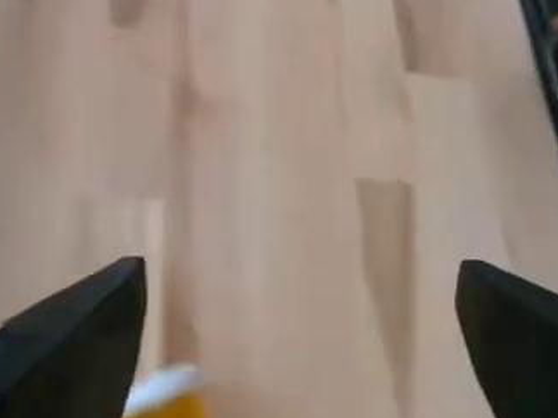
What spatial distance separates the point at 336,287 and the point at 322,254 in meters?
0.017

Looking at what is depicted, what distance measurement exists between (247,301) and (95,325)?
7.12 inches

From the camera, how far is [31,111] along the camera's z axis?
25.9 cm

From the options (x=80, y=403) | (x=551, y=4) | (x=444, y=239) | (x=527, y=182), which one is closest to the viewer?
(x=80, y=403)

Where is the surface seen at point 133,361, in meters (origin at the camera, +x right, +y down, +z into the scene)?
(-0.026, 0.027, 0.098)

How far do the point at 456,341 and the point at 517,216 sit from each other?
85 mm

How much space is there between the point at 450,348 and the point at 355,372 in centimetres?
5.3

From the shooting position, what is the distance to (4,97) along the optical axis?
0.257m

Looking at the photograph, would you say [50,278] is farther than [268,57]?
No

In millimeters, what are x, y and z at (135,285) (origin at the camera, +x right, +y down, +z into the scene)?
(-25, 13, 97)

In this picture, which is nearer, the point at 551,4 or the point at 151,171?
the point at 151,171

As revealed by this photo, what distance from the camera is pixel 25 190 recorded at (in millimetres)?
246

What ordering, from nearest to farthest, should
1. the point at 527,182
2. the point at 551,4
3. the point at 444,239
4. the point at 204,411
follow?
the point at 204,411 < the point at 444,239 < the point at 527,182 < the point at 551,4

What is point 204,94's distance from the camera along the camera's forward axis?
0.288 meters

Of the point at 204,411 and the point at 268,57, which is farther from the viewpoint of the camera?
the point at 268,57

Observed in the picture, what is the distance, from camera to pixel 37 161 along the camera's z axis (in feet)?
0.824

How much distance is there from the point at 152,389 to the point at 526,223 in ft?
0.721

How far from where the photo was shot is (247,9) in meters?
0.315

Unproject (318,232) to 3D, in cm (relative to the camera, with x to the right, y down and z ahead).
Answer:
(1.9, 1.1, 28.0)

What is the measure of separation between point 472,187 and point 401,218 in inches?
2.03

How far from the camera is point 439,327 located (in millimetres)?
281

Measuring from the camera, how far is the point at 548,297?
0.088 meters

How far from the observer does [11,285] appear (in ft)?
0.757
